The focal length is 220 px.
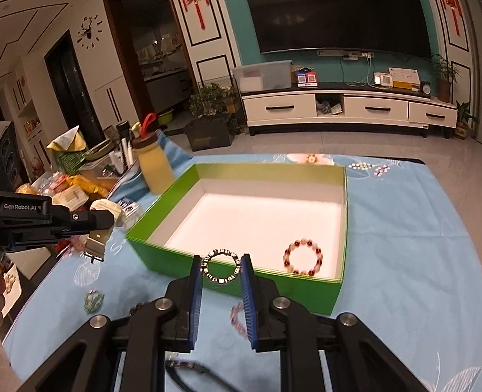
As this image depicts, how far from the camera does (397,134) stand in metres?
1.53

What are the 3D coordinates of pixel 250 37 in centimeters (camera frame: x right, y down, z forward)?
(11.4, -144.1, 163.2)

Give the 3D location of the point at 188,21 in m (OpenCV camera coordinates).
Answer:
(-0.465, -1.698, 1.604)

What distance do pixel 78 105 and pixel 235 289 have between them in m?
4.10

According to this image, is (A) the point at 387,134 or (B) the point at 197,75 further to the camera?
(B) the point at 197,75

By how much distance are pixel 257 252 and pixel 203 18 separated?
2.19m

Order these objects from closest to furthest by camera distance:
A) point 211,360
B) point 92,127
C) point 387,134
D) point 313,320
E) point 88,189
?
point 313,320, point 211,360, point 88,189, point 387,134, point 92,127

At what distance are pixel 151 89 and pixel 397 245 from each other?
3.27 meters

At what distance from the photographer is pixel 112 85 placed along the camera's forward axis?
2222mm

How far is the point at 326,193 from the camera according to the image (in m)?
0.35

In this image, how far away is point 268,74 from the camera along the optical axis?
61.87 inches

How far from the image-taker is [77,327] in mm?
221

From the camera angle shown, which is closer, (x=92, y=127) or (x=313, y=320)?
(x=313, y=320)

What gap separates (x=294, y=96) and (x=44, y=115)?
12.366 ft

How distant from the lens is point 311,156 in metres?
0.50

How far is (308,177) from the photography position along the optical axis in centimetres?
34.5

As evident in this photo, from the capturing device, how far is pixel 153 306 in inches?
2.83

